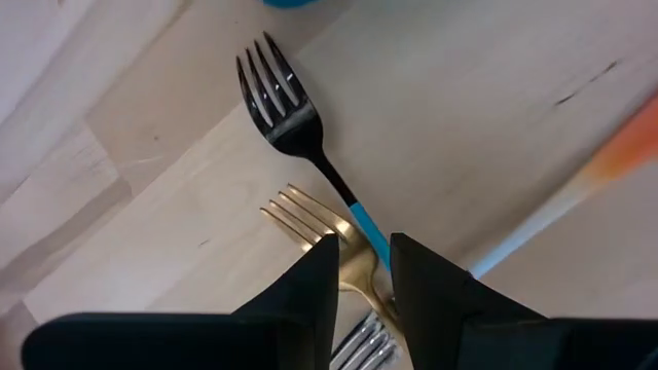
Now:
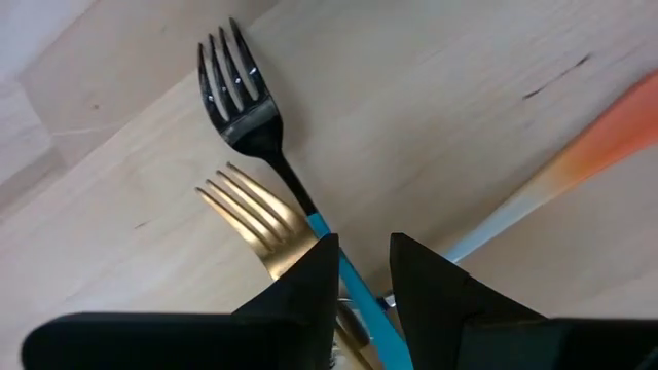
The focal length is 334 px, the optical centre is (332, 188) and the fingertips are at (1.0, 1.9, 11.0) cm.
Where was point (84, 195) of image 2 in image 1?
[150, 219]
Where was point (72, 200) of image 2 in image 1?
[140, 224]
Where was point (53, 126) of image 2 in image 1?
[119, 158]
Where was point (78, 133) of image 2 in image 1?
[142, 162]
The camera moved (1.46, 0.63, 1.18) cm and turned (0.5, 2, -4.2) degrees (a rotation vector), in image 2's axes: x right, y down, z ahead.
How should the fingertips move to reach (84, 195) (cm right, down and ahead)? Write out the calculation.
Same point in image 1: (150, 219)
Lens distortion: small
Corrected for the turn = (150, 219) rotated by (-0.5, -2, 4.2) degrees = (133, 208)
Disparity in x = 133 − 84 = 49 px
Pixels from centre = 133 − 332 = -199 px
Depth = (focal length × move right − pixels from centre × move ahead) ÷ disparity = (334 × 1.46 − (-199) × 1.18) ÷ 49 = (487.64 − (-234.82)) ÷ 49 = 722.46 ÷ 49 = 14.7 cm
Right of the camera = (x − centre x) × depth ÷ focal length = (84 − 332) × 14.7 ÷ 334 = -10.9 cm
Down from the camera = (y − centre y) × depth ÷ focal length = (195 − 188) × 14.7 ÷ 334 = 0.3 cm
From the fingertips = (right, down, depth) − fingertips = (-10.9, 0.3, 14.7) − (1.0, 1.9, 11.0) = (-11.9, -1.6, 3.7) cm
Between the fingers? no
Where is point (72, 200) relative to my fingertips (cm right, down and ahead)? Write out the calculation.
Same point in image 1: (140, 224)
Lens distortion: small
Corrected for the turn = (140, 224) rotated by (-0.5, -2, 4.2) degrees = (122, 213)
Disparity in x = 122 − 72 = 50 px
Pixels from centre = 122 − 332 = -210 px
Depth = (focal length × move right − pixels from centre × move ahead) ÷ disparity = (334 × 1.46 − (-210) × 1.18) ÷ 50 = (487.64 − (-247.8)) ÷ 50 = 735.44 ÷ 50 = 14.7 cm
Right of the camera ≈ -11.6 cm
Down from the camera ≈ 0.6 cm
From the fingertips = (right, down, depth) − fingertips = (-11.6, 0.6, 14.7) − (1.0, 1.9, 11.0) = (-12.6, -1.3, 3.7) cm
Between the fingers? no
